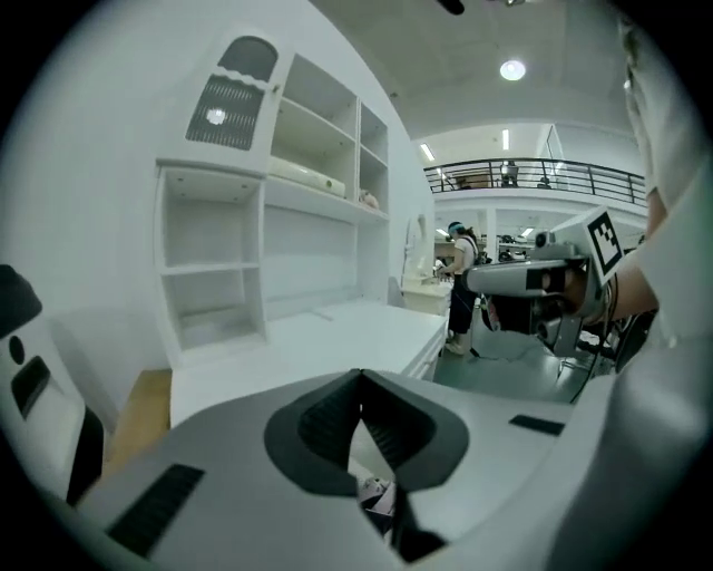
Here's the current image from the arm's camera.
Operator: Which is closer to where the photo was taken from, the spot at (235, 335) or the spot at (256, 144)? Answer in JSON.
Robot: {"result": "spot at (256, 144)"}
Operator: Is distance camera to the spot at (489, 222) smaller than 7 m? Answer in JSON.
Robot: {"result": true}
Operator: how far away is the spot at (400, 242) from the camera in this shot
In metres, please. Answer in JSON.
Robot: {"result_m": 1.54}
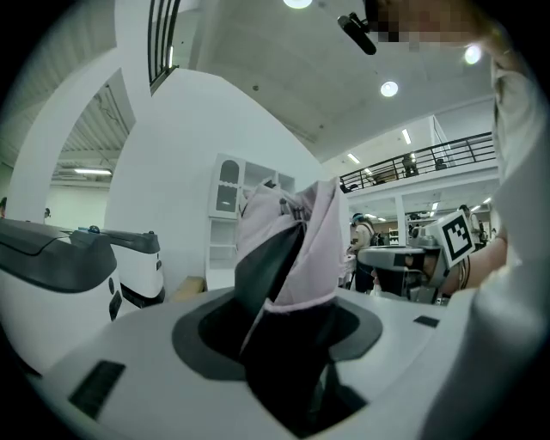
Operator: Which is closer to where the photo was taken from, the spot at (182, 264) or the spot at (290, 114)? Answer in JSON.
Robot: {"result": "spot at (182, 264)"}
Operator: Is distance camera to the spot at (344, 218) smaller than 6 m? Answer in JSON.
Robot: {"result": true}
Operator: how far away is the spot at (168, 169) from the camera in this shot
In metres, please. Answer in JSON.
Robot: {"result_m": 1.07}
